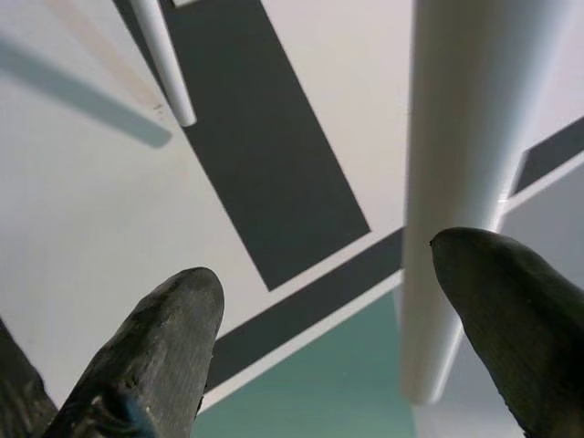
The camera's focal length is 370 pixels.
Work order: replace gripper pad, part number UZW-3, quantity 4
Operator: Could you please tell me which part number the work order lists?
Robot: The work order lists part number UZW-3.
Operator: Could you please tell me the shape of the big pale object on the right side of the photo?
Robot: A long, straight cylinder
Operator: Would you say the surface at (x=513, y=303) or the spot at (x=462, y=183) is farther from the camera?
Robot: spot at (x=462, y=183)
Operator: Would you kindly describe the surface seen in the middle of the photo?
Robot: A white surface with dark bands
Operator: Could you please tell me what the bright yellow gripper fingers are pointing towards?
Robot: The gripper fingers are actually dark grey or black rather than bright yellow, and they point towards a pale surface with dark bands.
